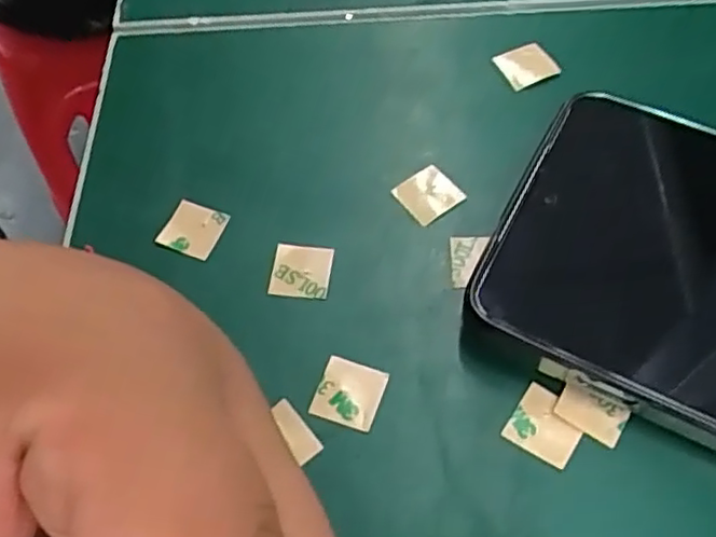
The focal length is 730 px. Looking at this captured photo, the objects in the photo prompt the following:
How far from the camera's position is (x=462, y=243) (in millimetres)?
189

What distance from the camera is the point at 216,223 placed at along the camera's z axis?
0.20 meters

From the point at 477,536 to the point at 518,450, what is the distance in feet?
0.07

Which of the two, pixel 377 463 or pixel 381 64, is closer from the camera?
pixel 377 463

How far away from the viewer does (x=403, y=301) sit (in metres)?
0.18

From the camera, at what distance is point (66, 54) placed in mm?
673

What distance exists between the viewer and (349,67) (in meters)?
0.22

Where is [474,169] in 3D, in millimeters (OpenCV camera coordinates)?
(33, -28, 205)

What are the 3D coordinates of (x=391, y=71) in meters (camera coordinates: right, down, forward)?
(0.010, -0.059, 0.216)

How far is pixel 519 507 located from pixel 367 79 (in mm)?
128

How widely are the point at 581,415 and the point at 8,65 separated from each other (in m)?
0.72

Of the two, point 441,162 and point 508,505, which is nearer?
point 508,505

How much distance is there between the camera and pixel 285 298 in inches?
7.31

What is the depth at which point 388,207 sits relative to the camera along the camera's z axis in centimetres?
19.8

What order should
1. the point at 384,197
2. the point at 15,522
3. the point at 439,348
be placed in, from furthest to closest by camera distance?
the point at 384,197 → the point at 439,348 → the point at 15,522

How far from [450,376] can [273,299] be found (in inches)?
1.93

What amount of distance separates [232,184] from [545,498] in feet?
0.38

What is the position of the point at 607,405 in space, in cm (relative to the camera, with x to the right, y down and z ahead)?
(5.7, 3.1, 16.4)

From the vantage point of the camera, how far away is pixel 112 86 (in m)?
0.22

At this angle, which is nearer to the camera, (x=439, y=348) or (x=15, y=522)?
(x=15, y=522)

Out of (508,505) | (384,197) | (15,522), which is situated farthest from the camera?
(384,197)

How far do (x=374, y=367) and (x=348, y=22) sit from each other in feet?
0.39

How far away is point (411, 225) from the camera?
0.633 ft
